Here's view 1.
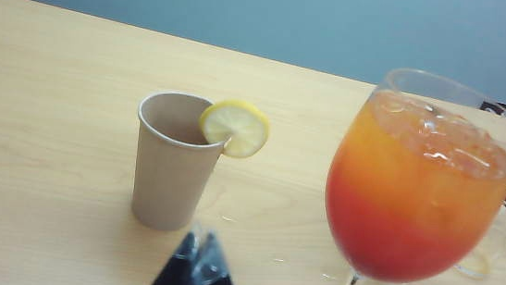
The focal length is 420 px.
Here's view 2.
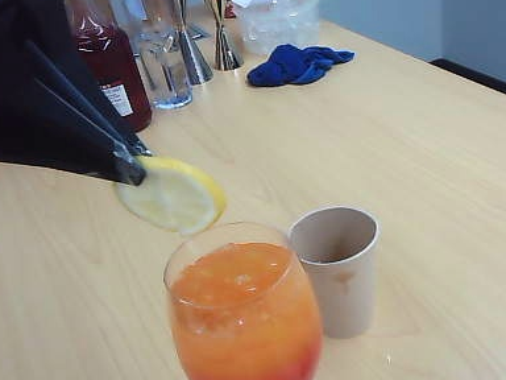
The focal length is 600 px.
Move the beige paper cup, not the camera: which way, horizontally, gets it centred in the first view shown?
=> right
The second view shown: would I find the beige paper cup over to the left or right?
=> right
